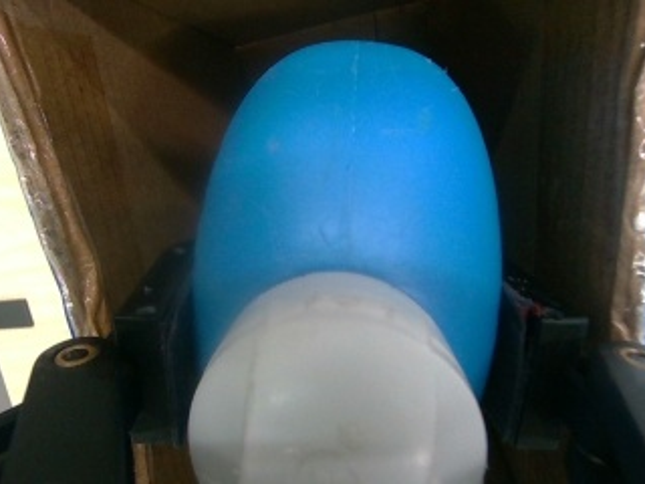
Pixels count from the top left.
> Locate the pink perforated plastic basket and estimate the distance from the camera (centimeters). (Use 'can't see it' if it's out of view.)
can't see it
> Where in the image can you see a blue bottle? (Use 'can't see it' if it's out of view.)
column 351, row 192
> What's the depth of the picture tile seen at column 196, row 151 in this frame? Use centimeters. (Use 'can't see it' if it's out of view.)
can't see it
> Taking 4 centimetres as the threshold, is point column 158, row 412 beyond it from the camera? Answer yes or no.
yes
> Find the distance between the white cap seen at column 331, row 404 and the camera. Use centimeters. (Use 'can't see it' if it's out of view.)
5.5 centimetres
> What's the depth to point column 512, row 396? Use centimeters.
8.1 centimetres
